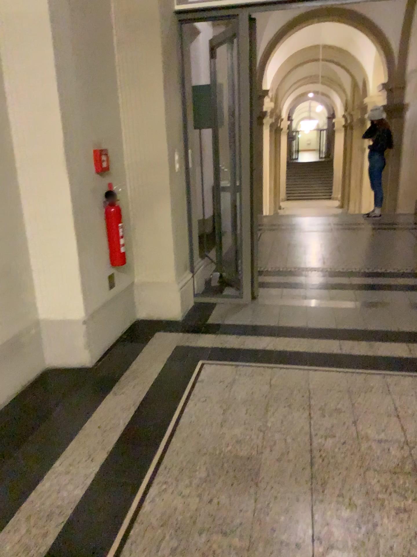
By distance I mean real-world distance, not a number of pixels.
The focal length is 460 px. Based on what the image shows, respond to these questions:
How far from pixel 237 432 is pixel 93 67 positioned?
2.21 meters

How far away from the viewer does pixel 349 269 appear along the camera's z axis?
4477 mm

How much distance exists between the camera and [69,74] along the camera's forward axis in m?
2.43

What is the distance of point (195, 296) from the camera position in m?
3.99

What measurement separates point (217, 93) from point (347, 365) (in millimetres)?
2905

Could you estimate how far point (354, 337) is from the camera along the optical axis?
9.91ft

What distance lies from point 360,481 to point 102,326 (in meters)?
1.79

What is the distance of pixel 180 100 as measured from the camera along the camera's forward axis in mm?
3369

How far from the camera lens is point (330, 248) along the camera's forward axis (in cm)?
496

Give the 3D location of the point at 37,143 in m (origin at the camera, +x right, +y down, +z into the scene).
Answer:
(-0.91, -0.69, 2.45)

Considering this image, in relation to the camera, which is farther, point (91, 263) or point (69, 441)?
point (91, 263)

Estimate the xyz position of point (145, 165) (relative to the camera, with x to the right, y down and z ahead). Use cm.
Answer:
(-44, -76, 325)

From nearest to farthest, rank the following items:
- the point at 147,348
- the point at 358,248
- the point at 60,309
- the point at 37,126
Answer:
the point at 37,126, the point at 60,309, the point at 147,348, the point at 358,248

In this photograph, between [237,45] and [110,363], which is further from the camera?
[237,45]

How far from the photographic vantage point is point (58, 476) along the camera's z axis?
1.81 metres

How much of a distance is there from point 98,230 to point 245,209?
4.47 ft

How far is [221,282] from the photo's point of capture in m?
4.27

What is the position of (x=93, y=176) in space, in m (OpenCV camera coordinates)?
(-0.69, -0.58, 2.77)

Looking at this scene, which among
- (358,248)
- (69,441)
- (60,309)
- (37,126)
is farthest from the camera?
(358,248)

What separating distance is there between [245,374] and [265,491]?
920 mm

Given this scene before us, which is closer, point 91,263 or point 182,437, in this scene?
point 182,437

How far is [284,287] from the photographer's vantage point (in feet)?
13.5

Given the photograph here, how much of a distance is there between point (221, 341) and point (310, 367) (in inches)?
25.5
